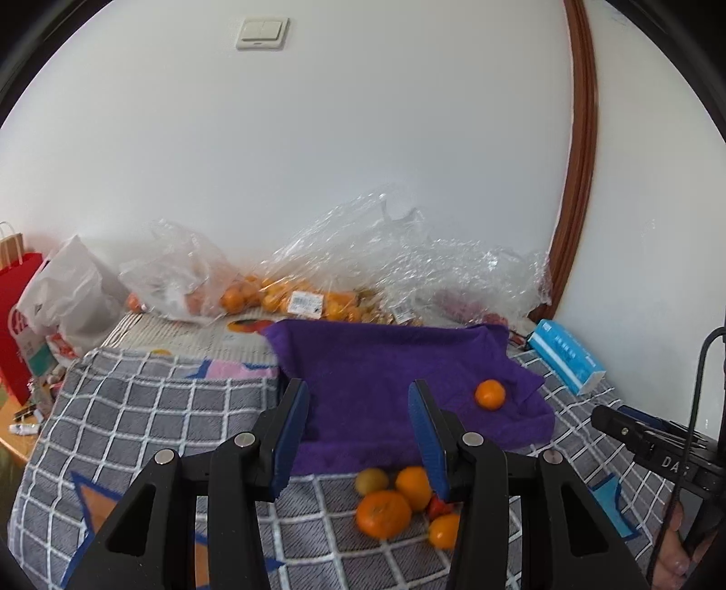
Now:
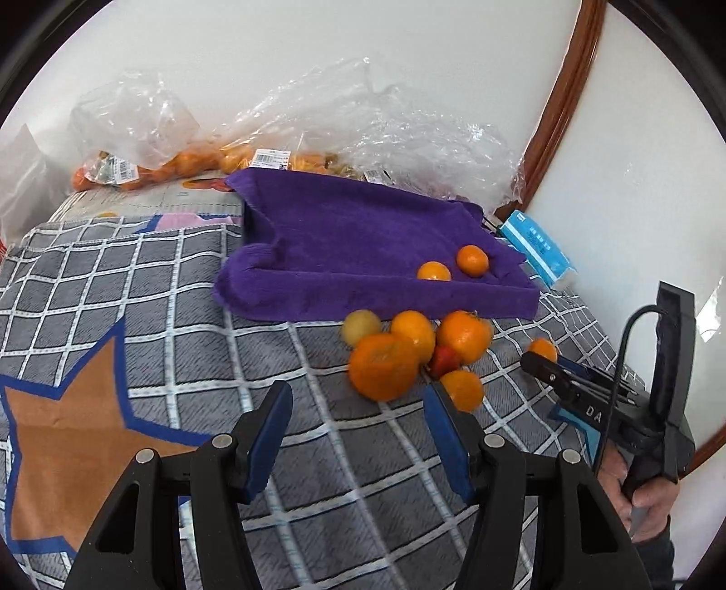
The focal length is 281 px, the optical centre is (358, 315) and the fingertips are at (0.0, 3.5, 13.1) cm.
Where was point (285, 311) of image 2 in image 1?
[312, 466]
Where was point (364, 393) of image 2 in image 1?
[366, 532]
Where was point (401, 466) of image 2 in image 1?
[387, 585]
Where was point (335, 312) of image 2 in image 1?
[352, 467]
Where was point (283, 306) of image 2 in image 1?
[310, 463]
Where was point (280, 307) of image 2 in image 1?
[308, 463]
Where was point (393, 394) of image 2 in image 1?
[388, 534]
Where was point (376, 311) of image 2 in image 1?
[385, 466]
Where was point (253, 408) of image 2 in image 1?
[281, 538]
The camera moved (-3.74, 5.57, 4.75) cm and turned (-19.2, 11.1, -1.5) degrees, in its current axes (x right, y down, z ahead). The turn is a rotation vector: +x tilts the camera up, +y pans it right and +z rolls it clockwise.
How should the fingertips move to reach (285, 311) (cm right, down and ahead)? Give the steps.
Same point in image 1: (312, 466)
Lens distortion: too large to triangulate
Estimated depth: about 17.7 cm
Right of the camera = (x - centre x) * depth / focal length = (285 - 358) * 17.7 / 281 = -4.6 cm
Down from the camera = (y - centre y) * depth / focal length = (311 - 315) * 17.7 / 281 = -0.3 cm
Offset = (right, down, depth) - fingertips = (-4.6, -0.3, 17.7) - (0.0, 3.5, 13.1) = (-4.6, -3.8, 4.6) cm
If I closed now, would that point be between the fingertips? no
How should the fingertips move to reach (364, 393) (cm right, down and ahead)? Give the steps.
Same point in image 1: (366, 532)
Lens distortion: noticeable, but triangulation still works here
With the camera's turn undone = (366, 532) rotated by (19.2, -11.1, 1.5) degrees = (310, 410)
Shift in x = 310 - 364 = -54 px
Pixels from centre = 310 - 358 = -48 px
Depth = (focal length * move right - pixels from centre * move ahead) / shift = (281 * (-3.74) - (-48) * 4.75) / (-54) = (-1050.94 - (-228)) / (-54) = -822.94 / (-54) = 15.2 cm
Right of the camera = (x - centre x) * depth / focal length = (364 - 358) * 15.2 / 281 = 0.3 cm
Down from the camera = (y - centre y) * depth / focal length = (393 - 315) * 15.2 / 281 = 4.2 cm
Offset = (right, down, depth) - fingertips = (0.3, 4.2, 15.2) - (0.0, 3.5, 13.1) = (0.3, 0.7, 2.1) cm
If I closed now, would that point be between the fingertips? no
